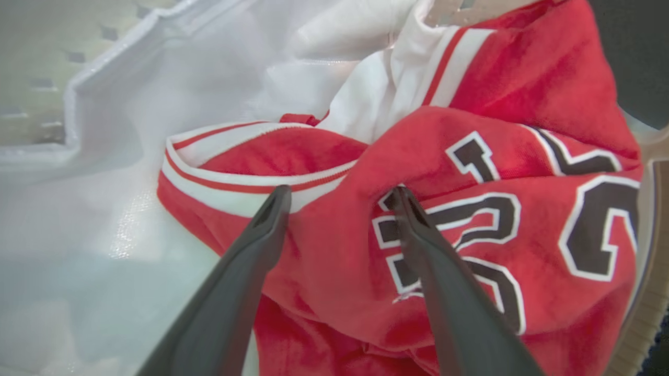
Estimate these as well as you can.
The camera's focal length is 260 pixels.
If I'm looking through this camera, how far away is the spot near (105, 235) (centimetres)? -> 13.8 cm
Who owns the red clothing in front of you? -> Can't tell from the photo.
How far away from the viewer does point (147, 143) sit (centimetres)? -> 14.2 cm
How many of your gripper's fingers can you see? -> Two.
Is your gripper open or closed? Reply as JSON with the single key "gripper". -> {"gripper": "open"}
